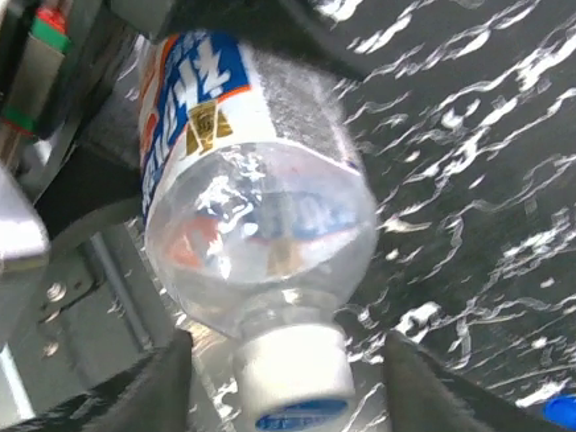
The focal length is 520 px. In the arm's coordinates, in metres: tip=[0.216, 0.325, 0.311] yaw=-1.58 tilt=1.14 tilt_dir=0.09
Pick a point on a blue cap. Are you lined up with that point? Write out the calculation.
Blue cap: pixel (570, 411)
Spot straight below the gripper: (290, 345)
Offset right in the image ≈ 0.154 m
Offset up in the image ≈ -0.019 m
Image right, in the arm's axes = (cos(yaw), sin(yaw)) = (cos(-1.58), sin(-1.58)) = (-0.009, -1.000)
Image up, in the arm's axes = (-sin(yaw), cos(yaw)) = (1.000, -0.009)
Move = offset right × image right + offset up × image up = 0.154 × (-0.009, -1.000) + (-0.019) × (1.000, -0.009) = (-0.020, -0.154) m
New position = tip + move = (0.216, 0.325) + (-0.020, -0.154) = (0.196, 0.171) m
Distance to move = √((-0.020)² + (-0.154)²) = 0.155 m
Lined up (within 0.02 m)? 0.155 ≥ 0.02, so no
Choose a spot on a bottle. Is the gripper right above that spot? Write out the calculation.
Bottle: pixel (260, 209)
Spot straight below the gripper: (290, 345)
Offset right in the image ≈ 0.000 m
Offset up in the image ≈ 0.029 m
Image right, in the arm's axes = (cos(yaw), sin(yaw)) = (cos(-1.58), sin(-1.58)) = (-0.009, -1.000)
Image up, in the arm's axes = (-sin(yaw), cos(yaw)) = (1.000, -0.009)
Move = offset right × image right + offset up × image up = 0.000 × (-0.009, -1.000) + 0.029 × (1.000, -0.009) = (0.029, 0.000) m
New position = tip + move = (0.216, 0.325) + (0.029, 0.000) = (0.245, 0.325) m
Distance to move = √(0.029² + 0.000²) = 0.029 m
Lined up (within 0.02 m)? 0.029 ≥ 0.02, so no
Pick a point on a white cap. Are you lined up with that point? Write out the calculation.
White cap: pixel (293, 374)
Spot straight below the gripper: (290, 345)
Offset right in the image ≈ 0.006 m
Offset up in the image ≈ -0.011 m
Image right, in the arm's axes = (cos(yaw), sin(yaw)) = (cos(-1.58), sin(-1.58)) = (-0.009, -1.000)
Image up, in the arm's axes = (-sin(yaw), cos(yaw)) = (1.000, -0.009)
Move = offset right × image right + offset up × image up = 0.006 × (-0.009, -1.000) + (-0.011) × (1.000, -0.009) = (-0.011, -0.006) m
New position = tip + move = (0.216, 0.325) + (-0.011, -0.006) = (0.205, 0.319) m
Distance to move = √((-0.011)² + (-0.006)²) = 0.013 m
Lined up (within 0.02 m)? 0.013 < 0.02, so yes
